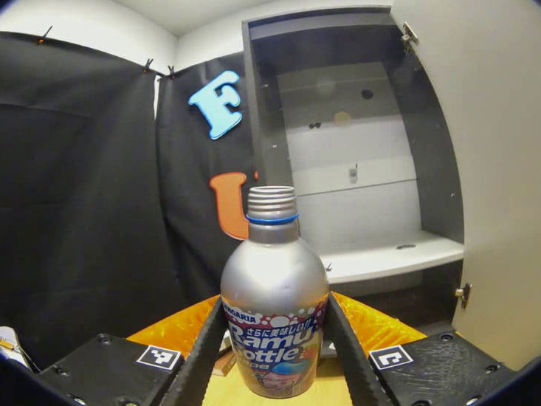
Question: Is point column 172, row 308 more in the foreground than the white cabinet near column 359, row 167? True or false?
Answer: False

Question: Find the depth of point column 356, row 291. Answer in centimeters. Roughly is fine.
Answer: 58

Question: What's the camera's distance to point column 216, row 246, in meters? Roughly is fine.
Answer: 0.91

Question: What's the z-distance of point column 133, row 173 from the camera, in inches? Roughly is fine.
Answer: 33

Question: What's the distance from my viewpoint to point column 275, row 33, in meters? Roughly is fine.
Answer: 0.38

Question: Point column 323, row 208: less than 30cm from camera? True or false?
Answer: False

